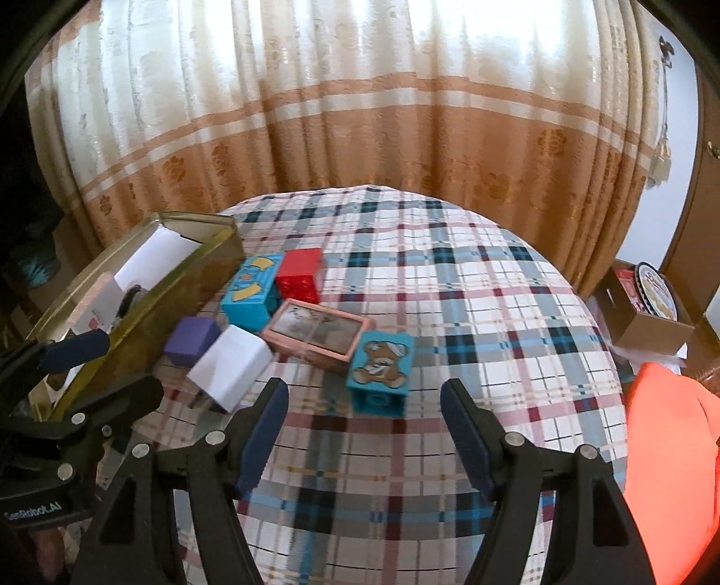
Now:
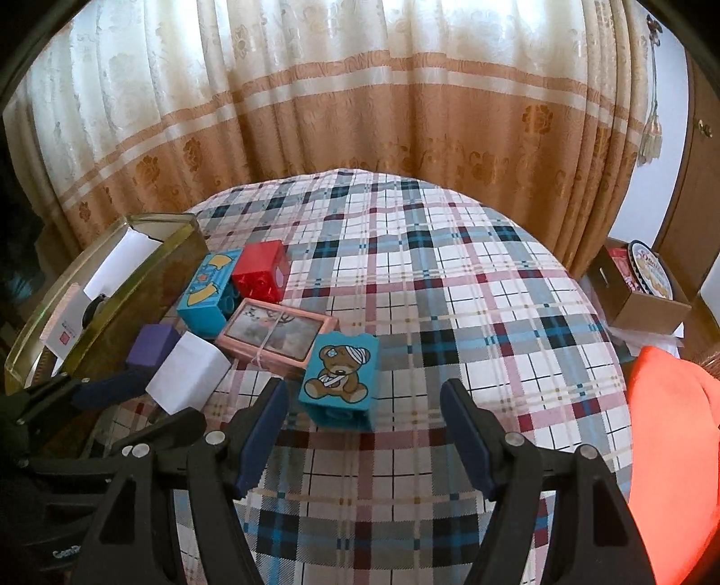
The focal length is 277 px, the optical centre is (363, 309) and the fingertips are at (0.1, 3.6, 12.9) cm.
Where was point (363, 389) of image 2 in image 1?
[402, 377]
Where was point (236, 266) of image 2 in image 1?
[279, 269]
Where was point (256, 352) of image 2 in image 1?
[301, 346]
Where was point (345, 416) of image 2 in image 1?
[383, 402]
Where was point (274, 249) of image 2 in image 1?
[316, 256]
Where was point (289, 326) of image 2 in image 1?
[331, 325]
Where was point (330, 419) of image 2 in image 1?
[369, 405]
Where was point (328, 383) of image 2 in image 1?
[373, 372]
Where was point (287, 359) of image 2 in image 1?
[331, 352]
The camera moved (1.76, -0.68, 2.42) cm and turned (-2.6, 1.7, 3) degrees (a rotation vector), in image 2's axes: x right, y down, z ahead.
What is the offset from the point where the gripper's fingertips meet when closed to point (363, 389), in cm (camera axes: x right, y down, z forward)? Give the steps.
Same point in image 1: (402, 377)
Lens distortion: small
With the camera's turn undone = (402, 377) rotated by (2.6, -1.7, -3) degrees = (396, 362)
Shift in x = 396 − 363 = 33 px
Pixels from centre = 396 − 363 = 33 px
Depth = (focal length × move right − pixels from centre × move ahead) / shift = (277 × 1.76 − 33 × 2.42) / 33 = (487.52 − 79.86) / 33 = 407.66 / 33 = 12.4 cm
Right of the camera = (x − centre x) × depth / focal length = (363 − 363) × 12.4 / 277 = 0.0 cm
Down from the camera = (y − centre y) × depth / focal length = (389 − 309) × 12.4 / 277 = 3.6 cm
From the fingertips = (right, down, depth) − fingertips = (0.0, 3.6, 12.4) − (0.1, 3.6, 12.9) = (-0.1, 0.0, -0.5) cm
Would closing now pinch that exact spot? yes
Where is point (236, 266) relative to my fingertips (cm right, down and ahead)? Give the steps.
Same point in image 1: (279, 269)
Lens distortion: too large to triangulate
Depth by eye ≈ 18.7 cm
Right of the camera ≈ -9.3 cm
Down from the camera ≈ -3.2 cm
From the fingertips = (right, down, depth) − fingertips = (-9.3, -3.2, 18.7) − (0.1, 3.6, 12.9) = (-9.4, -6.8, 5.8) cm
Would closing now pinch that exact spot? no
